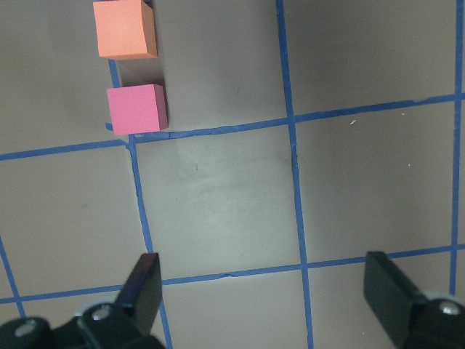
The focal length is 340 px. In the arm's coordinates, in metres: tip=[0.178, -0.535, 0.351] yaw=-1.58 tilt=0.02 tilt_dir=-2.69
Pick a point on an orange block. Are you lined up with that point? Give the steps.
Orange block: pixel (125, 25)
Spot straight below the gripper: (249, 146)
Offset right in the image: about -0.148 m
Offset up in the image: about 0.158 m
Image right, in the arm's axes = (cos(yaw), sin(yaw)) = (cos(-1.58), sin(-1.58)) = (-0.009, -1.000)
Image up, in the arm's axes = (-sin(yaw), cos(yaw)) = (1.000, -0.009)
Move = offset right * image right + offset up * image up = -0.148 * (-0.009, -1.000) + 0.158 * (1.000, -0.009) = (0.159, 0.147) m
Target = tip + move = (0.178, -0.535) + (0.159, 0.147) = (0.337, -0.388) m
Distance to move = sqrt(0.159^2 + 0.147^2) = 0.217 m
Lined up (within 0.02 m)? 0.217 >= 0.02, so no
